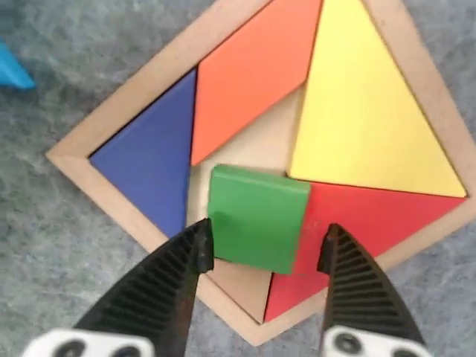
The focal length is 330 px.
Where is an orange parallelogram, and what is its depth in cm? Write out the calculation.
Location: (253, 74)
Endpoints: (193, 121), (318, 16)
Span in pixels = √((318 - 193)² + (121 - 16)²) = 163 px
True span ≈ 5.2 cm
Distance = focal length × true span / span in pixels = 330 × 5.2 / 163 = 10.5 cm
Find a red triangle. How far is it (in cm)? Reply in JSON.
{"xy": [357, 224], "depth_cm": 13.3}
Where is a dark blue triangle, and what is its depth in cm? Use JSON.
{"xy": [149, 156], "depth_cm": 11.9}
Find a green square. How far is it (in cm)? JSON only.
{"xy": [256, 216], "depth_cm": 12.3}
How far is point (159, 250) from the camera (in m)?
0.104
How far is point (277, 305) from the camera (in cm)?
14.6
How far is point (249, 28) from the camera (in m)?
0.105
